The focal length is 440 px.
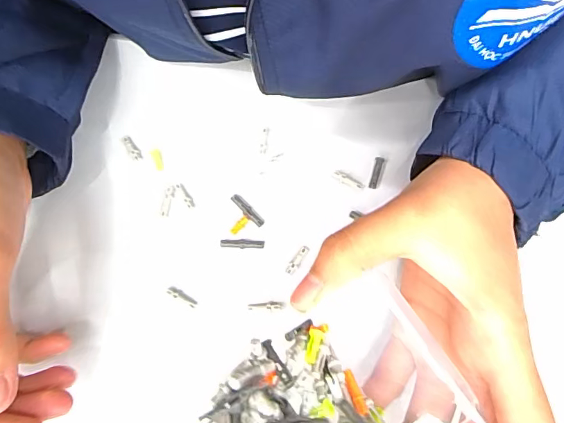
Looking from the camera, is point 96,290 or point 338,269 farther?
point 96,290

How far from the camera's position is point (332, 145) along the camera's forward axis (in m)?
0.270

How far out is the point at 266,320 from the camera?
0.240 meters

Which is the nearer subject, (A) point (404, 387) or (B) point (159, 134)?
(A) point (404, 387)

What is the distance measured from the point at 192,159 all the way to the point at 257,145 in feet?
0.132

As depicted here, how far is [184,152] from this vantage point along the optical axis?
0.267 metres

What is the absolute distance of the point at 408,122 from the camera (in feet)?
0.889

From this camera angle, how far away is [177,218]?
0.257 metres

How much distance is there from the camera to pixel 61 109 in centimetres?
23.4

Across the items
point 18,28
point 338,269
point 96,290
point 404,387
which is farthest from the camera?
point 96,290

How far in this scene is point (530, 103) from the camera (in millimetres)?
197

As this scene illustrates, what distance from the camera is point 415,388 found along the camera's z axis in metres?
0.197

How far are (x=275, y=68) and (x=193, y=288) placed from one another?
12.8 centimetres

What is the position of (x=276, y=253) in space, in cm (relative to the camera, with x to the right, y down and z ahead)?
(-0.3, 2.4, 25.1)

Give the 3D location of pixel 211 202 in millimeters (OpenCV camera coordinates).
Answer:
(-41, -6, 259)

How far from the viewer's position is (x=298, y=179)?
26.4 centimetres

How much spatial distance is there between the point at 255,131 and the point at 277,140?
1.5 cm

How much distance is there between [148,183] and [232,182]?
0.051 metres

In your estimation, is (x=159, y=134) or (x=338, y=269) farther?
(x=159, y=134)

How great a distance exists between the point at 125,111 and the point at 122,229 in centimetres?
7.7

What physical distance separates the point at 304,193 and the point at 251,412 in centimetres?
14.1

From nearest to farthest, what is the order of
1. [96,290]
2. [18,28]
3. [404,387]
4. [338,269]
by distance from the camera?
[338,269] → [404,387] → [18,28] → [96,290]

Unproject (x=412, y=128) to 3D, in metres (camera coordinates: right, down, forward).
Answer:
(0.080, -0.051, 0.269)
